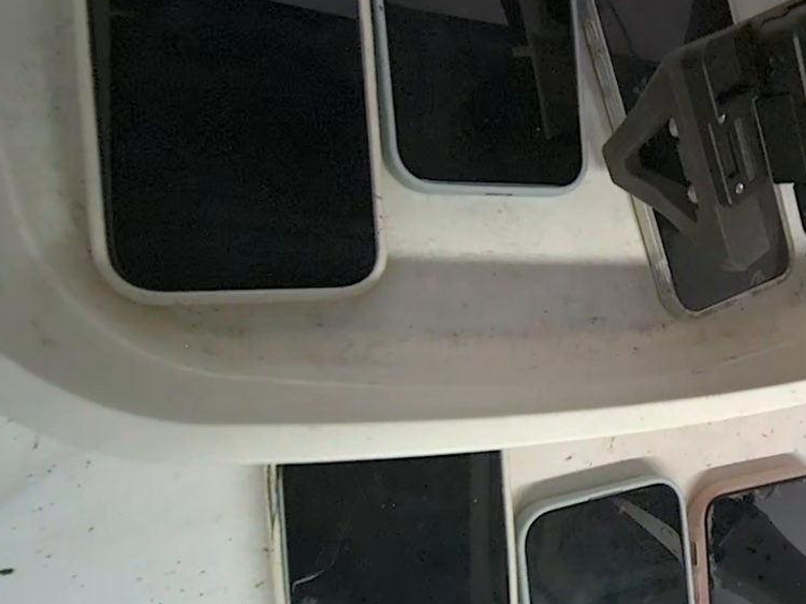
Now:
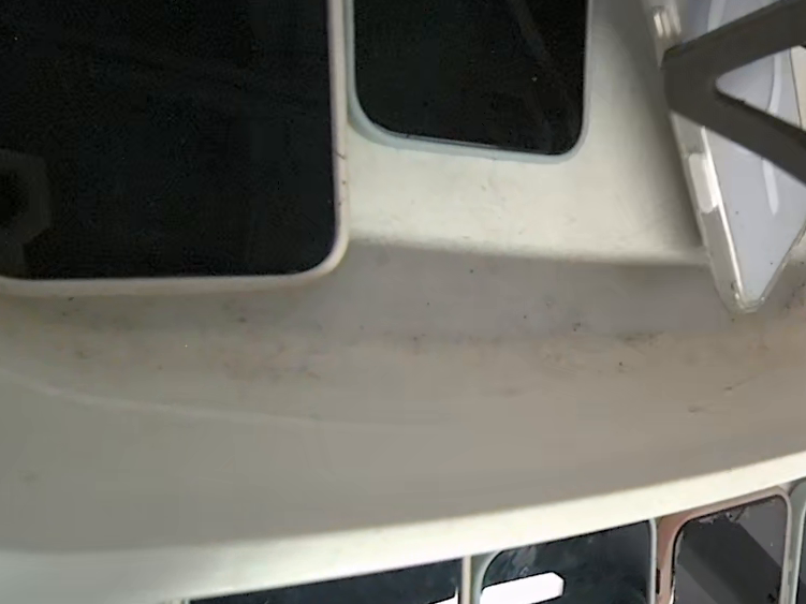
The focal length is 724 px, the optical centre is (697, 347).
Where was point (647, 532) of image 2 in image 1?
[677, 509]
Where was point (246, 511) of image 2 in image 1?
[304, 416]
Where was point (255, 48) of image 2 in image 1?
[315, 122]
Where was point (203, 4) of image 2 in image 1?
[277, 96]
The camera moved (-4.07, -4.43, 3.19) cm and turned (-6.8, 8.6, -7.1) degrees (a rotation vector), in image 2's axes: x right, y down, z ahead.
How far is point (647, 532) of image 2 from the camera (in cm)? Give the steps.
In image 1: (677, 509)
Lens distortion: small, but non-square pixels can throw off triangulation
Estimated depth ≈ 27.5 cm
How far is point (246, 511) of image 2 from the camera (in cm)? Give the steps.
In image 1: (304, 416)
Lens distortion: small, but non-square pixels can throw off triangulation
Estimated depth ≈ 12.6 cm
